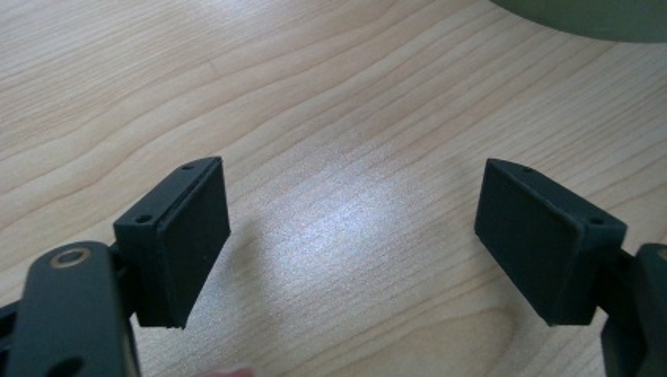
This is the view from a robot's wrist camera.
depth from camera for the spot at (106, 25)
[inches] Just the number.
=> 6.1
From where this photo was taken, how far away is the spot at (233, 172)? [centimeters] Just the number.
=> 12.1
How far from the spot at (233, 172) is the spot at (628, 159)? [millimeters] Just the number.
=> 139
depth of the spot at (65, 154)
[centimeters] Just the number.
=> 12.7
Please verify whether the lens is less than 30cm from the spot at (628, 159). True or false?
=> True.
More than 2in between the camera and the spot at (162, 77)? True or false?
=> True.
